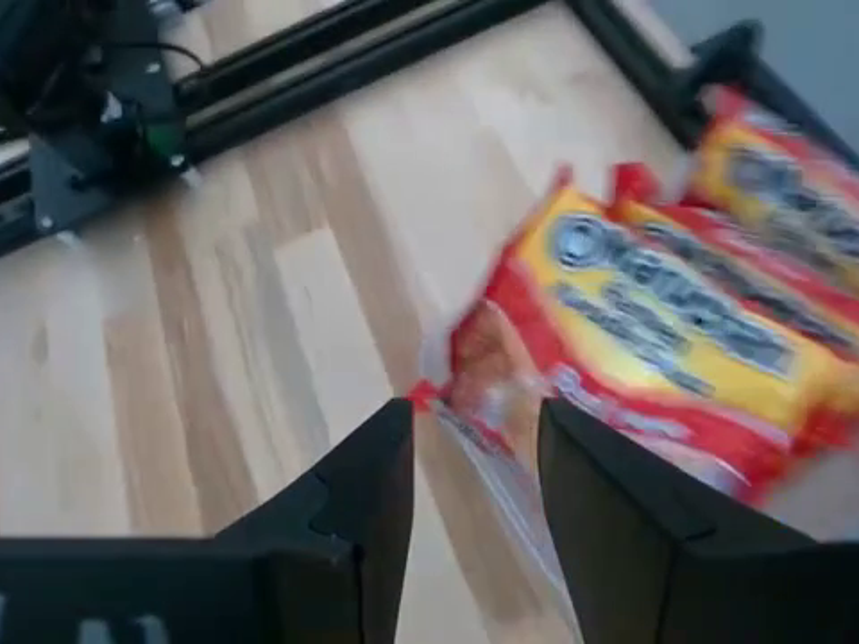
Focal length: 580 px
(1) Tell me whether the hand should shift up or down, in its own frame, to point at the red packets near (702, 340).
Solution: down
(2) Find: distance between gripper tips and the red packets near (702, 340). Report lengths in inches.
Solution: 5.1 inches
